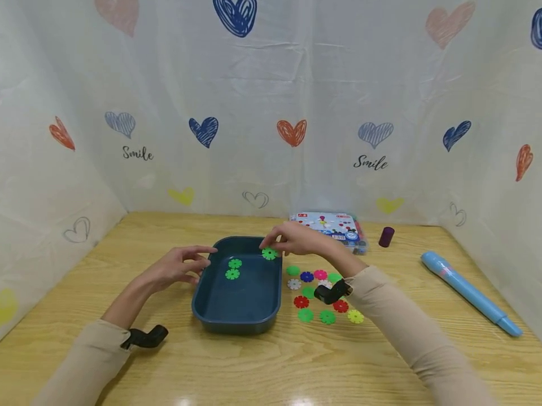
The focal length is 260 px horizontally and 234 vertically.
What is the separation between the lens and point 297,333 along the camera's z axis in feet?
1.63

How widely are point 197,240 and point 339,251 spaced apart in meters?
0.45

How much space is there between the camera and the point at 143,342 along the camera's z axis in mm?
447

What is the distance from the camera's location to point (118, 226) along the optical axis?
78.2cm

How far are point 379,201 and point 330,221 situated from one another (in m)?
0.16

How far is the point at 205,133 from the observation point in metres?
0.63

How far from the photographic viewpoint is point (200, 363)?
450 mm

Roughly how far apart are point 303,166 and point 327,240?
0.984 ft

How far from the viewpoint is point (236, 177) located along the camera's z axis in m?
0.73

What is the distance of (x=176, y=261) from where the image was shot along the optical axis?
51.4 centimetres

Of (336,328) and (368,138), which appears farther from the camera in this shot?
(368,138)

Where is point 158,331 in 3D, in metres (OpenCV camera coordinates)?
(-0.192, 0.245, 0.460)

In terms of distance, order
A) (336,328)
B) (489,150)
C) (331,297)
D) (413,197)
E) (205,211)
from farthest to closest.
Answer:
(205,211), (413,197), (489,150), (336,328), (331,297)

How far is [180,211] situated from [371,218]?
0.60 meters

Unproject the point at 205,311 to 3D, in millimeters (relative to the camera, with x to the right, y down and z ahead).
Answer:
(-129, 239, 524)

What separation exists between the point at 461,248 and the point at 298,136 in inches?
22.92

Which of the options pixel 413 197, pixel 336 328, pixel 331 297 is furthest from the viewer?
pixel 413 197

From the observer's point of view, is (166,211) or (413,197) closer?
(413,197)

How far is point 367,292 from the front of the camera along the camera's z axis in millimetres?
389

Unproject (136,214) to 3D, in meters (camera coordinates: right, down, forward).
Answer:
(-0.416, 0.039, 0.834)

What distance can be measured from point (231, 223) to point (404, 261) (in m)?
0.51

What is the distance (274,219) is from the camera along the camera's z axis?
2.723 feet

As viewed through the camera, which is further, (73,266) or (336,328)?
(73,266)
